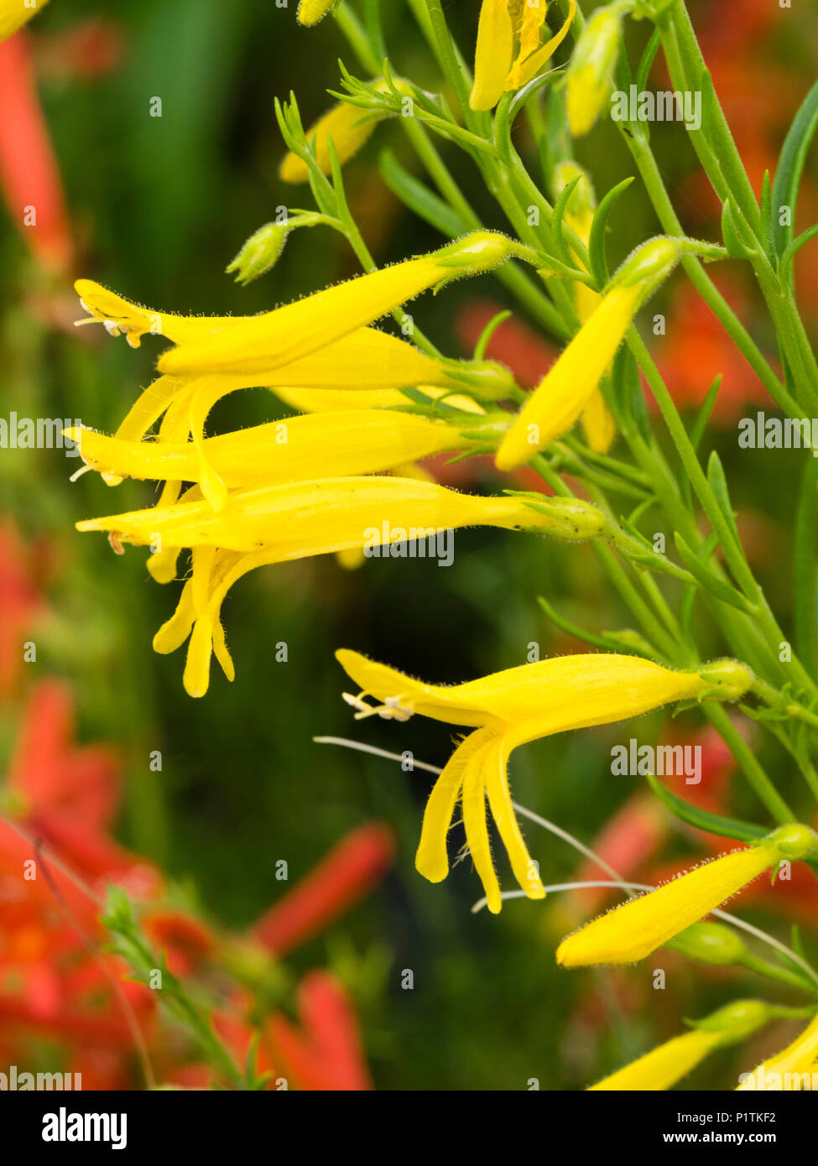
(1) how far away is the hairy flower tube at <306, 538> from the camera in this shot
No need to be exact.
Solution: 11 centimetres
